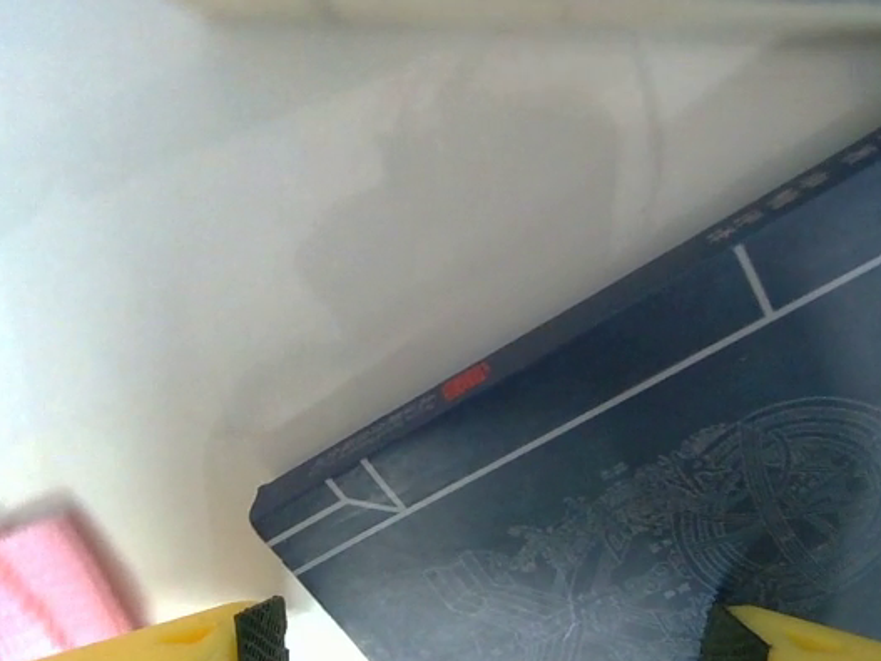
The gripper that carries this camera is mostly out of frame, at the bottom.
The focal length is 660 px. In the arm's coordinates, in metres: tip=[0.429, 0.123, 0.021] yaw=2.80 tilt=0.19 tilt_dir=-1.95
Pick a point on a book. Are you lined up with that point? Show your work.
Book: pixel (776, 422)
Going straight down, the gripper lands at: (497, 636)
Gap right in the image ≈ 0.032 m
Gap up in the image ≈ 0.035 m
Image right, in the arm's axes = (cos(yaw), sin(yaw)) = (cos(2.80), sin(2.80)) = (-0.942, 0.335)
Image up, in the arm's axes = (-sin(yaw), cos(yaw)) = (-0.335, -0.942)
Move = gap right × image right + gap up × image up = 0.032 × (-0.942, 0.335) + 0.035 × (-0.335, -0.942) = (-0.042, -0.022) m
Goal = tip + move = (0.429, 0.123) + (-0.042, -0.022) = (0.387, 0.101) m
Distance to move = √((-0.042)² + (-0.022)²) = 0.047 m
Lined up (within 0.02 m)? 0.047 ≥ 0.02, so no
